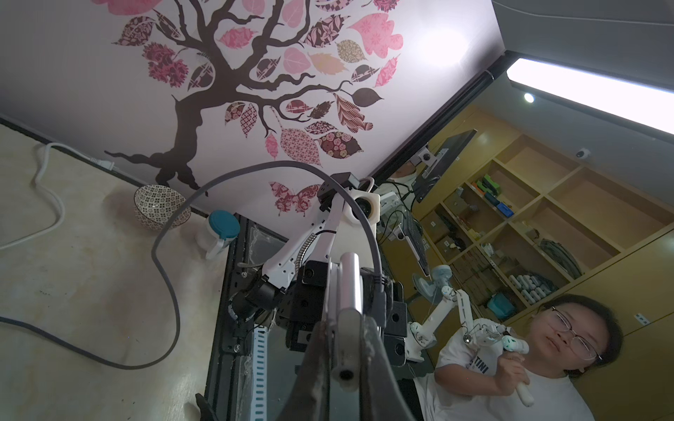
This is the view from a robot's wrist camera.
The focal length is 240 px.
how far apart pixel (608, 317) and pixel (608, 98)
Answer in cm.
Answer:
61.8 cm or so.
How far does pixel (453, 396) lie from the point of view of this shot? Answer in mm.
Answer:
That's 830 mm.
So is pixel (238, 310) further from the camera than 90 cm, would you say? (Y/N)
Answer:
N
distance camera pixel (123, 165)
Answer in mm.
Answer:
I'd estimate 637 mm.
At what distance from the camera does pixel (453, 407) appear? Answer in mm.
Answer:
816 mm from the camera.
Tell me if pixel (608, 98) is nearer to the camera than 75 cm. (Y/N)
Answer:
Y
